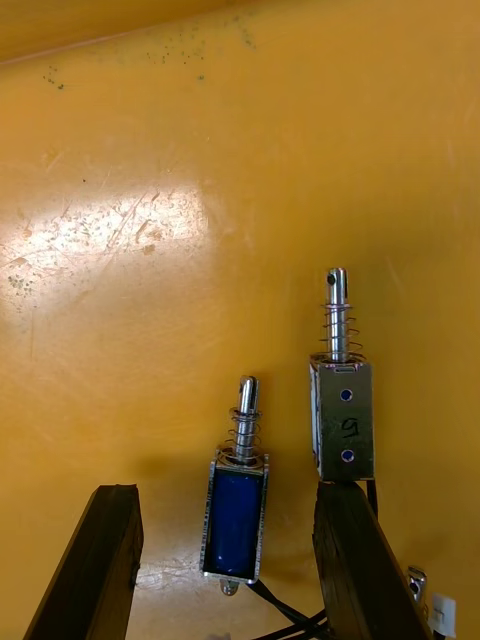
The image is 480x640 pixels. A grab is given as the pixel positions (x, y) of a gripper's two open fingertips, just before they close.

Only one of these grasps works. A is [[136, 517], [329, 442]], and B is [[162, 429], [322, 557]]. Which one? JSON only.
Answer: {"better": "B", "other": "blocked"}

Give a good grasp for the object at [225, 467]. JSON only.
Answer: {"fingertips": [[155, 461], [318, 534]]}

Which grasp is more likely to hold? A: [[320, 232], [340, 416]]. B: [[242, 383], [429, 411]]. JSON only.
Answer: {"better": "B", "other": "finger_hits_object"}

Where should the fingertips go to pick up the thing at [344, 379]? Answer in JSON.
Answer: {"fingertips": [[267, 369], [402, 366]]}

